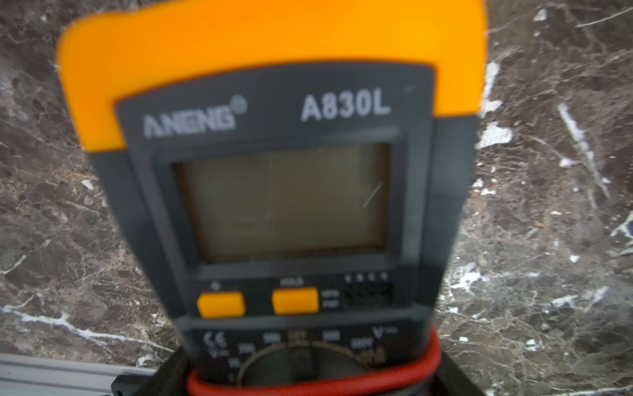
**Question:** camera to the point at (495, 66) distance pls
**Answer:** 6 in, roughly.

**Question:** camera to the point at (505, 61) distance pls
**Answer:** 6 in, roughly.

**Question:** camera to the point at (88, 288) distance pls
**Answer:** 9 in, roughly.

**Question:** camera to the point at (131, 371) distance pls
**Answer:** 11 in, roughly.

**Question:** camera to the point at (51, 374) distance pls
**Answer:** 11 in, roughly.

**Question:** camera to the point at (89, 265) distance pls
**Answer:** 9 in, roughly.

